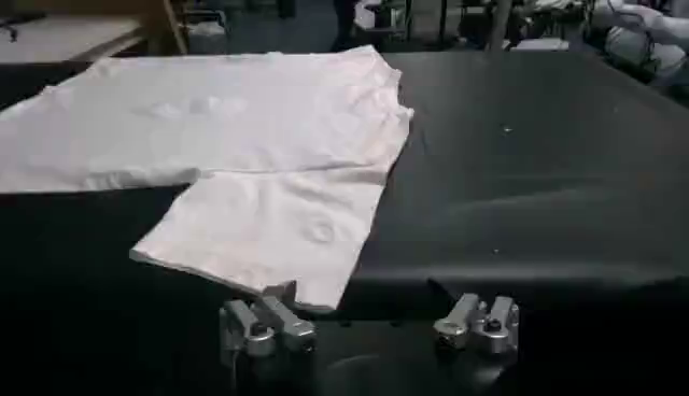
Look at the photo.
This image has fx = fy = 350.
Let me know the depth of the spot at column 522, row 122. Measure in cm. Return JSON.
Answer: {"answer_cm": 43.0}
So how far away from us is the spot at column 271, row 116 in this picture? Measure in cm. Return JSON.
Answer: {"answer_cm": 43.4}
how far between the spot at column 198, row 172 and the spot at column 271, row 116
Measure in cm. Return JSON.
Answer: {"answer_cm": 12.7}
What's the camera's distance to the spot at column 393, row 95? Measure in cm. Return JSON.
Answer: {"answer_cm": 47.8}
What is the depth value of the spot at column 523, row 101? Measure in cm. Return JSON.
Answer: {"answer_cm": 47.7}
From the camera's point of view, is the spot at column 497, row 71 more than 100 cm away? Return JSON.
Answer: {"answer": false}
